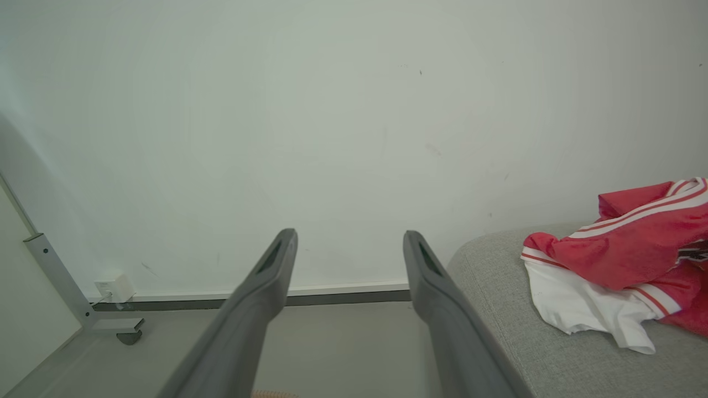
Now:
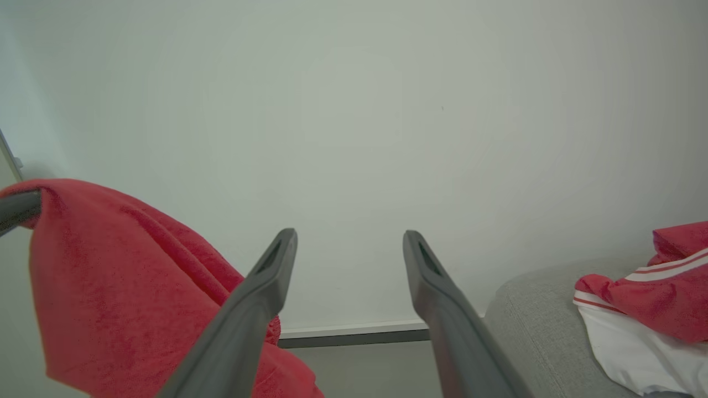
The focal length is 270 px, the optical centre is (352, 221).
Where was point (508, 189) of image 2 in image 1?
[477, 159]
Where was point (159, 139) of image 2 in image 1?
[120, 81]
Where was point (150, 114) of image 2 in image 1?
[111, 53]
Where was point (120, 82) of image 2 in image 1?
[78, 15]
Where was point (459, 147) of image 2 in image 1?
[434, 112]
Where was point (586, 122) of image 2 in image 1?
[556, 98]
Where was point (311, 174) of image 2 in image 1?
[285, 131]
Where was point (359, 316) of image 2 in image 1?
[328, 276]
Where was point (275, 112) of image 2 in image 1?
[248, 60]
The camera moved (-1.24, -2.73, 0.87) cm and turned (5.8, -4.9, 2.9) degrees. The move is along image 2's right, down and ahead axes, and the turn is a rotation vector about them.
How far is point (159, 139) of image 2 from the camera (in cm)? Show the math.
Same point in image 1: (120, 81)
Lens distortion: too large to triangulate
Depth ≈ 68.0 cm
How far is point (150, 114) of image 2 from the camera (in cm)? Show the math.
Same point in image 1: (111, 53)
Lens distortion: too large to triangulate
Depth ≈ 66.0 cm
